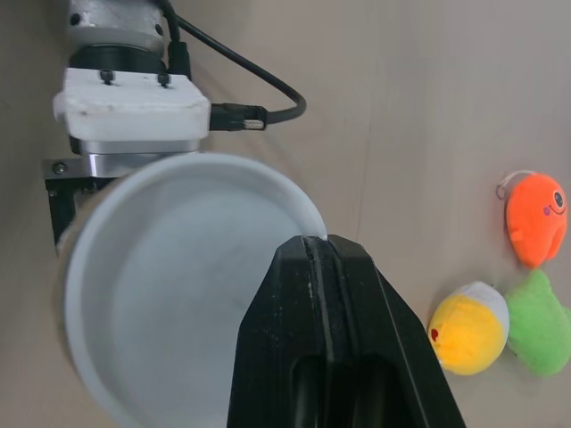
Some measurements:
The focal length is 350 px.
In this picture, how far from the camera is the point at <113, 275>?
8.5 cm or so.

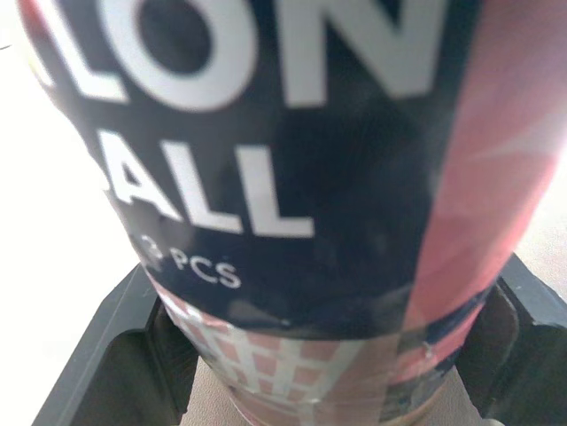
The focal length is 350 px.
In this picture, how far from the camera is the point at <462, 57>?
3.5 cm or so.

